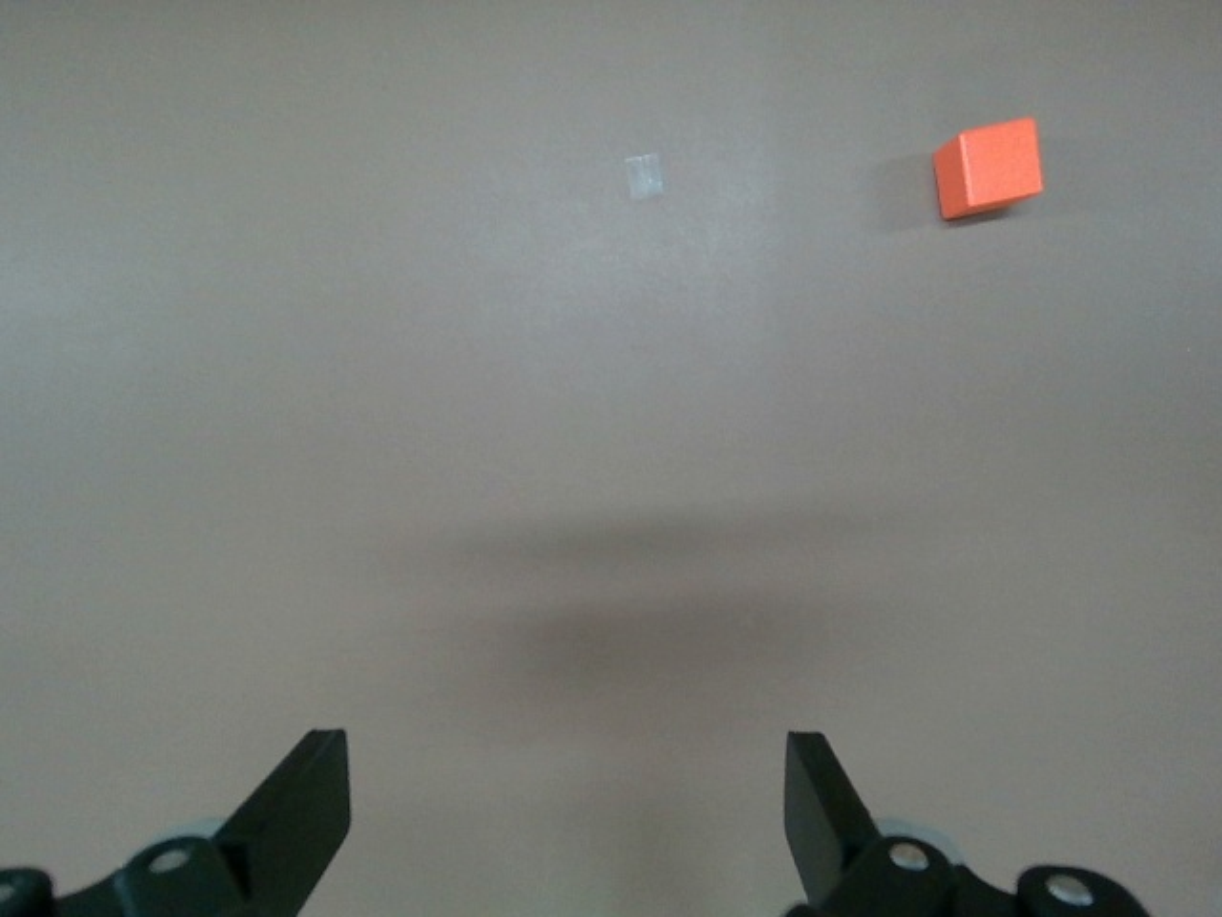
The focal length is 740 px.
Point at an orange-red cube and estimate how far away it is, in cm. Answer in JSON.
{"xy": [986, 170], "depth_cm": 49.8}
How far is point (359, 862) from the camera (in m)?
0.641
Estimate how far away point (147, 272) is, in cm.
57.4
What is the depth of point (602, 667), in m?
0.603
